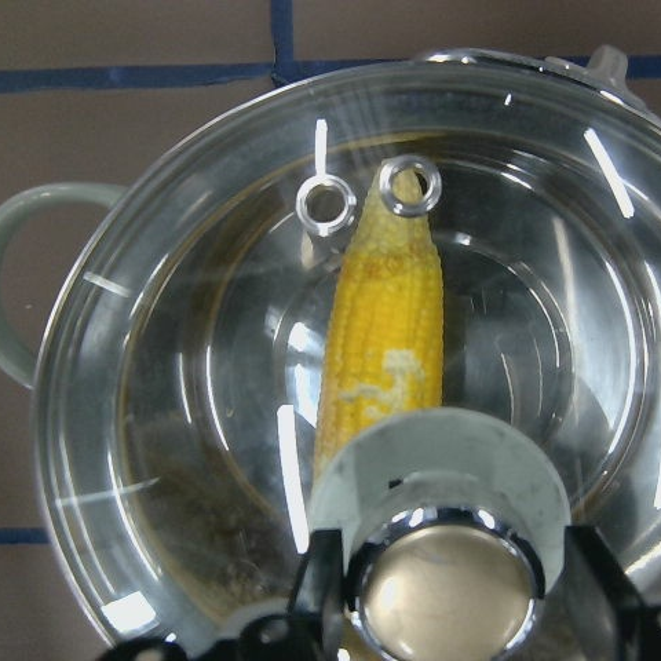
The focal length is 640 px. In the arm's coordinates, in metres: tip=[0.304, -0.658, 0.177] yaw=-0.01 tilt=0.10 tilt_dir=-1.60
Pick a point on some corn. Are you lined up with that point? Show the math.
Corn: pixel (383, 357)
Where the gripper would land: (454, 565)
Error right in the image ≈ -0.020 m
Error up in the image ≈ 0.035 m
Image right, in the arm's axes = (cos(yaw), sin(yaw)) = (cos(-0.01), sin(-0.01)) = (1.000, -0.010)
Image up, in the arm's axes = (-sin(yaw), cos(yaw)) = (0.010, 1.000)
Move = error right · image right + error up · image up = -0.020 · (1.000, -0.010) + 0.035 · (0.010, 1.000) = (-0.020, 0.035) m
New position = tip + move = (0.304, -0.658) + (-0.020, 0.035) = (0.284, -0.623) m
Distance to move = √((-0.020)² + 0.035²) = 0.040 m
Lined up (within 0.02 m)? 0.040 ≥ 0.02, so no
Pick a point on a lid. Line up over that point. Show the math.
Lid: pixel (628, 320)
Where the gripper would land: (454, 565)
Error right in the image ≈ 0.081 m
Error up in the image ≈ 0.041 m
Image right, in the arm's axes = (cos(yaw), sin(yaw)) = (cos(-0.01), sin(-0.01)) = (1.000, -0.010)
Image up, in the arm's axes = (-sin(yaw), cos(yaw)) = (0.010, 1.000)
Move = error right · image right + error up · image up = 0.081 · (1.000, -0.010) + 0.041 · (0.010, 1.000) = (0.081, 0.040) m
New position = tip + move = (0.304, -0.658) + (0.081, 0.040) = (0.385, -0.618) m
Distance to move = √(0.081² + 0.040²) = 0.090 m
Lined up before the move (within 0.02 m)? 0.090 ≥ 0.02, so no
